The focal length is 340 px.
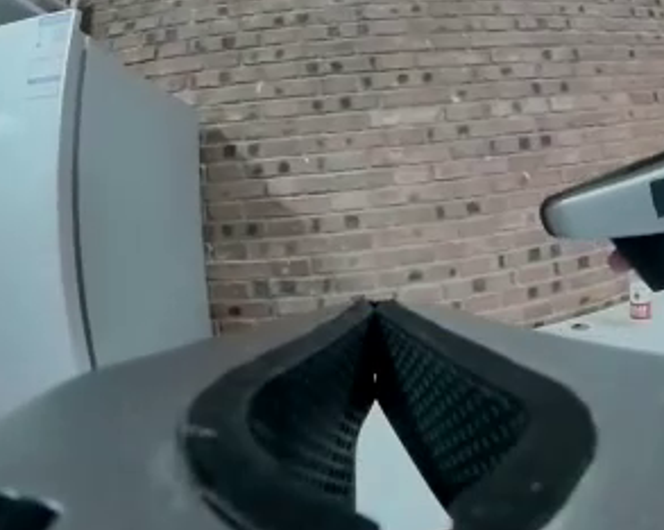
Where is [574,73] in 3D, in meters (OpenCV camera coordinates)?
(0.838, -0.594, 0.873)

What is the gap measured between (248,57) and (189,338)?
0.822 m

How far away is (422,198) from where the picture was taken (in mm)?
984

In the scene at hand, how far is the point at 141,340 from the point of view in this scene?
665 mm

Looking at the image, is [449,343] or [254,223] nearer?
[449,343]

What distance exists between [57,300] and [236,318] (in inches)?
25.53

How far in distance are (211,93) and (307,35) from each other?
357 millimetres

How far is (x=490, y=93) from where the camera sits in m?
0.907

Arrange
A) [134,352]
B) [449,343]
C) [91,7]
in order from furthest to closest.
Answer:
[91,7], [134,352], [449,343]

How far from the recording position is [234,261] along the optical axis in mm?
1050

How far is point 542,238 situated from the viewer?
99.5cm

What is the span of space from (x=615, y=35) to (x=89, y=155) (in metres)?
1.629

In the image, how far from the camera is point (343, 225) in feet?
3.318

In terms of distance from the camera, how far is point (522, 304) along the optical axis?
1040 millimetres

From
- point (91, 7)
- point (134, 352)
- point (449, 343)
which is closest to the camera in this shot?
point (449, 343)

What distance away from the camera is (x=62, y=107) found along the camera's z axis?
1.311 feet

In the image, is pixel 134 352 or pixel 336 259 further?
pixel 336 259

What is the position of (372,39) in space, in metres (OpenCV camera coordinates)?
(0.120, -0.682, 0.889)

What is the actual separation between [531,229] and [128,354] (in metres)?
1.085

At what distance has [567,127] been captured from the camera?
0.916 metres

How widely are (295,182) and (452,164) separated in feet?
1.554

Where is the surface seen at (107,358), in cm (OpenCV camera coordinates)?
(-36.7, 17.6, 55.5)
